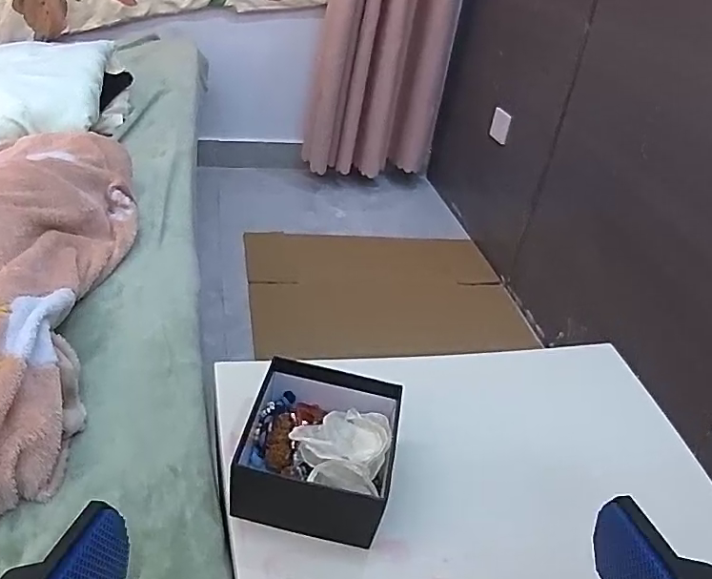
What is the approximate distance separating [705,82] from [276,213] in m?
1.232

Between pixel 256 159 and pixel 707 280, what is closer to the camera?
pixel 707 280

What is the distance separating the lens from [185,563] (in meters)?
0.357

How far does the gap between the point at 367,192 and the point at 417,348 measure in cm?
80.4

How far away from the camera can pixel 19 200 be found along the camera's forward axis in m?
0.560

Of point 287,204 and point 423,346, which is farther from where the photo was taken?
point 287,204

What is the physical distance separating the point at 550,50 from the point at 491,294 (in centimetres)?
66.5

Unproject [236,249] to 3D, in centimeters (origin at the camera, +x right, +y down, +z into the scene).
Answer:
(-31.6, -10.9, 154.0)

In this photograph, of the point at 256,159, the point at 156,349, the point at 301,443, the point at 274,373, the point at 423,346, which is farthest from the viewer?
the point at 256,159

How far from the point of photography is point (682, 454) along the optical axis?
1.657 ft

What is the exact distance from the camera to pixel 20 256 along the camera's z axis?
500mm

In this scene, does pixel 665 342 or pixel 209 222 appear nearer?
pixel 665 342

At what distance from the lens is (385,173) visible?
6.949ft

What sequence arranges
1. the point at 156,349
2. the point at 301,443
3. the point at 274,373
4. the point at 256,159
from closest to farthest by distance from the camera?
the point at 301,443 < the point at 274,373 < the point at 156,349 < the point at 256,159

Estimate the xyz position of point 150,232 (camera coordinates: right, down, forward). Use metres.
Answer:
(-0.259, -0.075, 0.708)

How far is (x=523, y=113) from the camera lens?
147.6cm

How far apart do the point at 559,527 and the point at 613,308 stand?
2.705ft

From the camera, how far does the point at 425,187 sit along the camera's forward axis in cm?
206.7

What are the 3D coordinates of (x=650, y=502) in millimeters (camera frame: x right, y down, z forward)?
(266, 186, 453)

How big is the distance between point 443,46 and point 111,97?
115.2 centimetres

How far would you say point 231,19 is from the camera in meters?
1.688

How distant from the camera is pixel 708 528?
0.428 metres

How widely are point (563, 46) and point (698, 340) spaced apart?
0.785 meters
